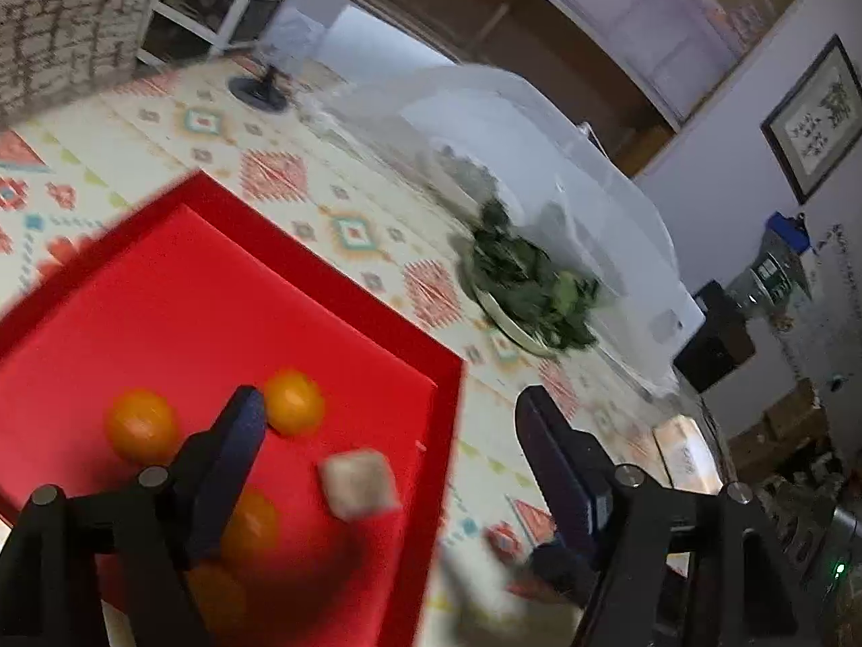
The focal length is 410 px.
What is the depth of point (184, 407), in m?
0.184
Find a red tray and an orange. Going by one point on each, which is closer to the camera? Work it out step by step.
Red tray: pixel (192, 301), depth ≈ 22.6 cm
Orange: pixel (293, 398), depth ≈ 19.6 cm
Depths: 19.6 < 22.6
Closer to the camera: orange
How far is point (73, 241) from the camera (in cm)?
19.5
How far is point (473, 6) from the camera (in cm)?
126.1
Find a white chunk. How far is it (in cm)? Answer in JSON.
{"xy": [357, 480], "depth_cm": 18.2}
